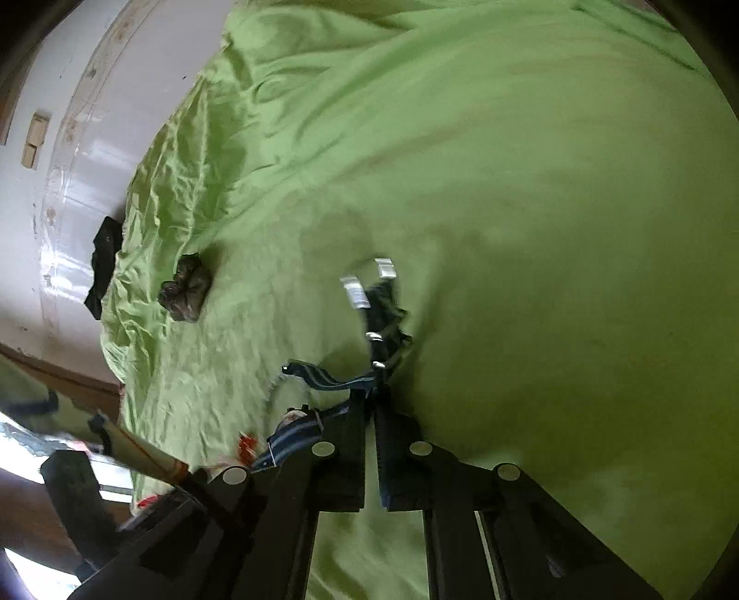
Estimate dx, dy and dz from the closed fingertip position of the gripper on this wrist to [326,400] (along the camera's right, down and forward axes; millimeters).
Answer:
(-22, 8, 17)

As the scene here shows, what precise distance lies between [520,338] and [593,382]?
0.101 ft

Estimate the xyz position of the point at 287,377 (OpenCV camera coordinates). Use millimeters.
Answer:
(-49, 38, 174)

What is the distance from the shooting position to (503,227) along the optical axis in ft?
0.321

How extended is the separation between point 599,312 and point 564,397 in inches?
1.19

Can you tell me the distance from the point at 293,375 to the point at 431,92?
0.199m

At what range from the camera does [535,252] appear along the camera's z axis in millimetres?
87

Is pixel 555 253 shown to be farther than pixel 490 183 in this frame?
No

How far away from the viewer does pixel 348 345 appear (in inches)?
5.60

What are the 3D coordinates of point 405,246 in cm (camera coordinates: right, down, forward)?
(2.0, -3.5, 13.2)

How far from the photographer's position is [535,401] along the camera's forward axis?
0.077m

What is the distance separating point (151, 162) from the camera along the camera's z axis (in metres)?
0.324

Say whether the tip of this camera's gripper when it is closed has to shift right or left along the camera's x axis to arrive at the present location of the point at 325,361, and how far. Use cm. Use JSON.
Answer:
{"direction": "left", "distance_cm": 2.3}

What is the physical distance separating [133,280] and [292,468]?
1.941 feet

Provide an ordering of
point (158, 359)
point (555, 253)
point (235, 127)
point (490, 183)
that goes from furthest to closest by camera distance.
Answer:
point (158, 359), point (235, 127), point (490, 183), point (555, 253)

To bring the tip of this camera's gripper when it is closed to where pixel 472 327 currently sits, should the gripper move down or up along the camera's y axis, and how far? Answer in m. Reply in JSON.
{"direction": "up", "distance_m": 0.033}

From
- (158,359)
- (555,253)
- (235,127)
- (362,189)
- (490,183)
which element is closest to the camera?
(555,253)

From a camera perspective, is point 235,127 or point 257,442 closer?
point 257,442

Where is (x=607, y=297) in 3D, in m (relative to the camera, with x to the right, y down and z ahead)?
(0.079, -0.007, 0.067)

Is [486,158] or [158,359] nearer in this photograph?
[486,158]

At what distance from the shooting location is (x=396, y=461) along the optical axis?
0.073 m

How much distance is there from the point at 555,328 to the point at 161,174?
51.5 cm

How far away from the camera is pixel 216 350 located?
0.268 m

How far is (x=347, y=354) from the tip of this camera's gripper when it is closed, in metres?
0.024

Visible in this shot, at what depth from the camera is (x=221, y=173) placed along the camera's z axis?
31.9cm

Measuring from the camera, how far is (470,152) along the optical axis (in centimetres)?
11.4

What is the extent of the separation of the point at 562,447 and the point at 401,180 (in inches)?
5.82
